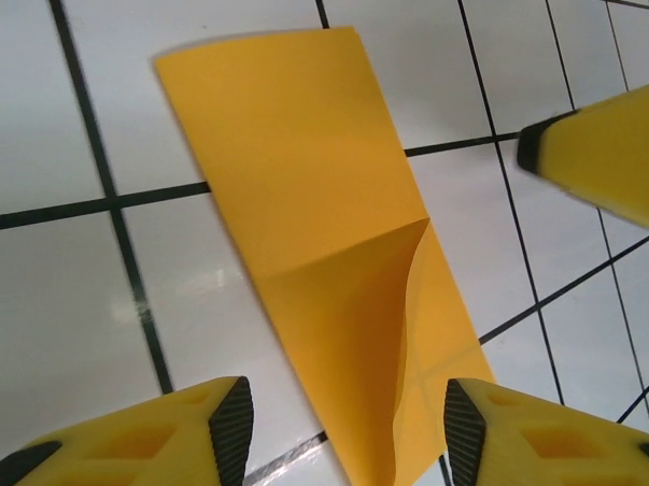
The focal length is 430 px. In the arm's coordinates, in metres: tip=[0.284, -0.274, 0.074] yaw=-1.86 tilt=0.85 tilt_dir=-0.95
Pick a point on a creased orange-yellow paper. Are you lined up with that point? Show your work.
Creased orange-yellow paper: at (283, 115)
Going straight down, the gripper lands at: (240, 369)
Offset right in the image ~ 0.012 m
Offset up in the image ~ 0.095 m
Image right, in the arm's axes = (cos(yaw), sin(yaw)) = (cos(-1.86), sin(-1.86)) = (-0.285, -0.958)
Image up, in the arm's axes = (-sin(yaw), cos(yaw)) = (0.958, -0.285)
Move = offset right * image right + offset up * image up = 0.012 * (-0.285, -0.958) + 0.095 * (0.958, -0.285) = (0.088, -0.039) m
Goal = tip + move = (0.284, -0.274) + (0.088, -0.039) = (0.372, -0.313) m
Length of the move = sqrt(0.088**2 + (-0.039)**2) = 0.096 m
Lined up (within 0.02 m)? 0.096 >= 0.02, so no
